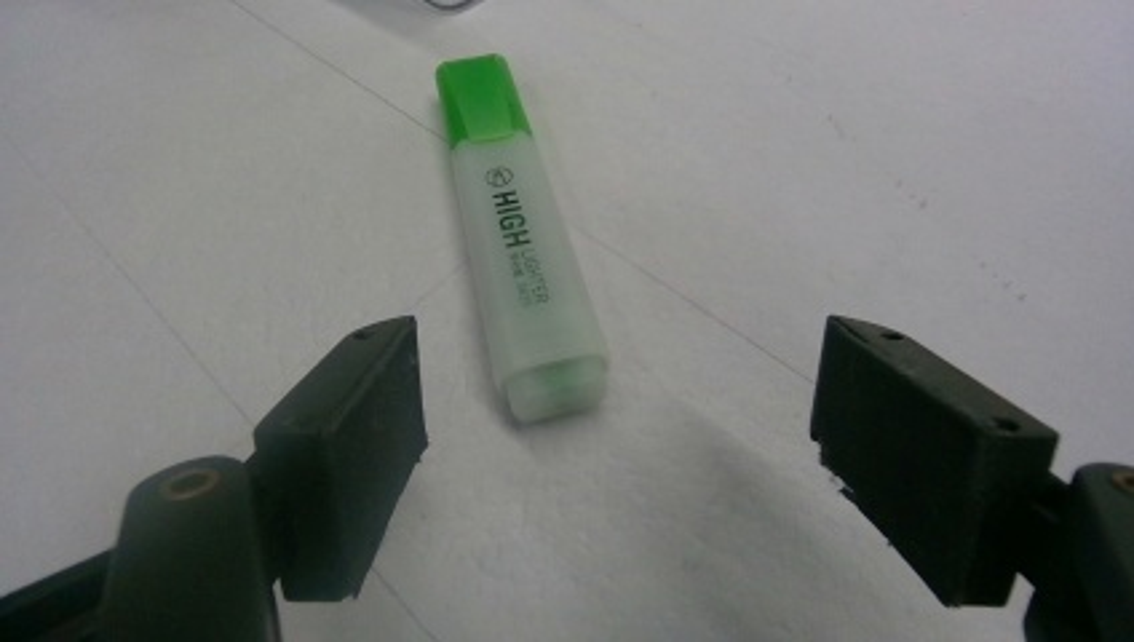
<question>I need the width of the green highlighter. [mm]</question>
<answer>Roughly 24 millimetres.</answer>
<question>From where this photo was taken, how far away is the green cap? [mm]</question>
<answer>Roughly 169 millimetres.</answer>
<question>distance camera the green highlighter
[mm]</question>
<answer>Roughly 126 millimetres.</answer>
